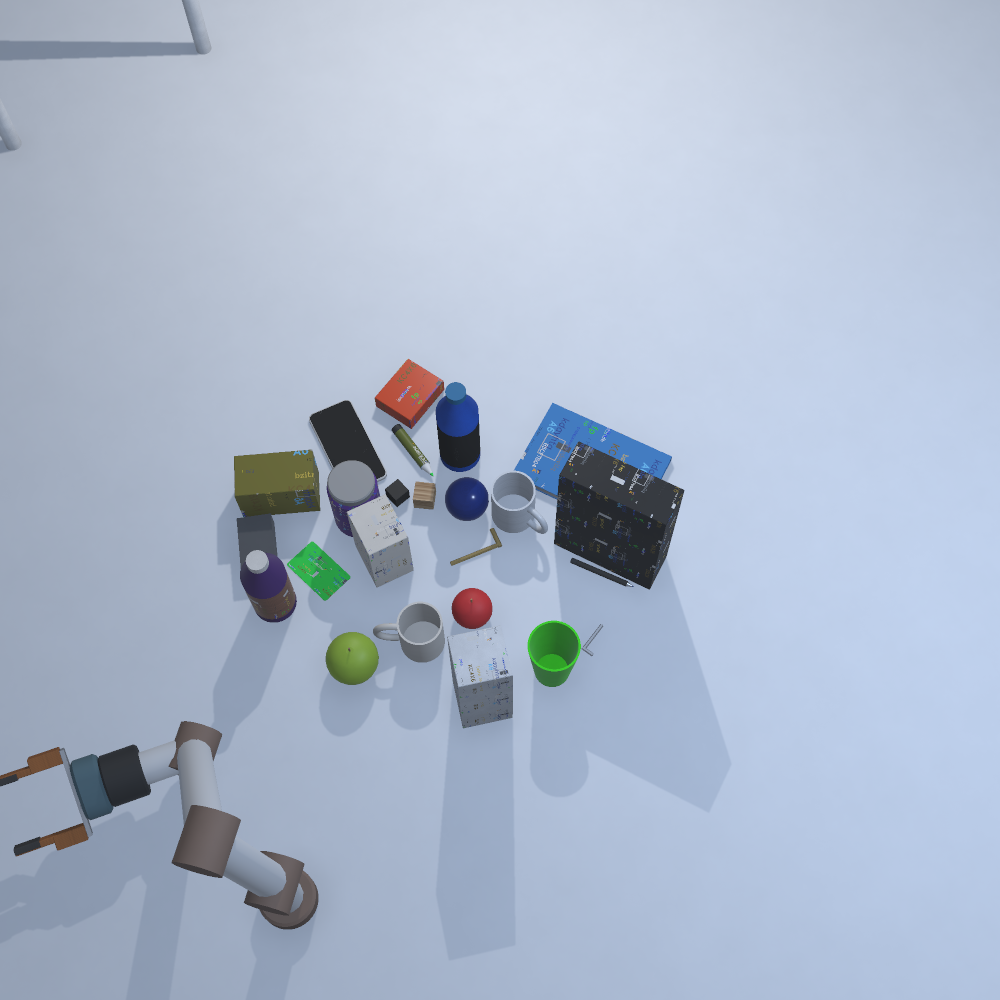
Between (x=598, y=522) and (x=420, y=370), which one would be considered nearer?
(x=598, y=522)

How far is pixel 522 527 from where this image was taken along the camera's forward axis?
2.084 m

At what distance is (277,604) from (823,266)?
1.060m

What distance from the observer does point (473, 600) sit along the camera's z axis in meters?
1.992

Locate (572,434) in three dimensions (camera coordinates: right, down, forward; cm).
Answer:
(11.3, -10.2, 214.9)

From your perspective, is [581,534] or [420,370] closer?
[581,534]

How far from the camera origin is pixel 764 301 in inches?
89.24

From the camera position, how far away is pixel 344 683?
1.966 m

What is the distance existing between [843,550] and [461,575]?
0.577 m

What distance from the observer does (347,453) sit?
2.146 m

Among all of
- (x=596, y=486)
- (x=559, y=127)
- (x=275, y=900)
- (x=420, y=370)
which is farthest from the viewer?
(x=559, y=127)

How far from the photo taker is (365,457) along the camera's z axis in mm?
2143

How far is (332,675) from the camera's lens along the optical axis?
196.3 cm

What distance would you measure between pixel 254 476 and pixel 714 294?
2.660 feet

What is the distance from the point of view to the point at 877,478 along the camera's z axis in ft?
6.991

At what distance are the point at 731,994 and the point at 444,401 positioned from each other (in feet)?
2.957

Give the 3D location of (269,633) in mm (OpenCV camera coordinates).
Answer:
(-339, 197, 2032)
